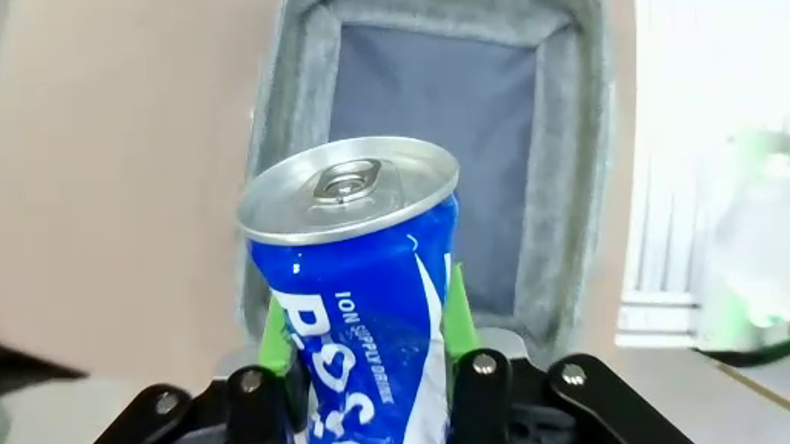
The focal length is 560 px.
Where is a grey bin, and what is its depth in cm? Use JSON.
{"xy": [471, 48], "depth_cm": 42.0}
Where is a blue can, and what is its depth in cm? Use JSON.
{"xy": [348, 223], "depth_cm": 11.6}
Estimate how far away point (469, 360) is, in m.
0.106
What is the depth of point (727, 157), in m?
0.502
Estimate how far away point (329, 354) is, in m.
0.118
